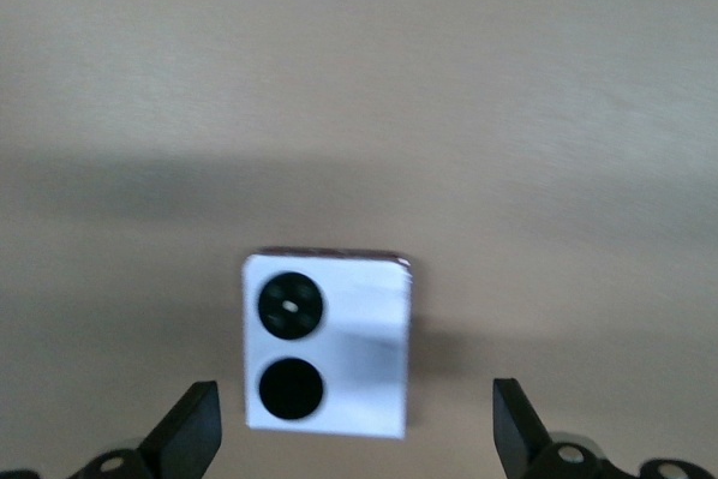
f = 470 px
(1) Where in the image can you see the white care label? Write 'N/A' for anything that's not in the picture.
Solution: N/A
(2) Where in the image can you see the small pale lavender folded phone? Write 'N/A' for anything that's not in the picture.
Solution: [327, 343]
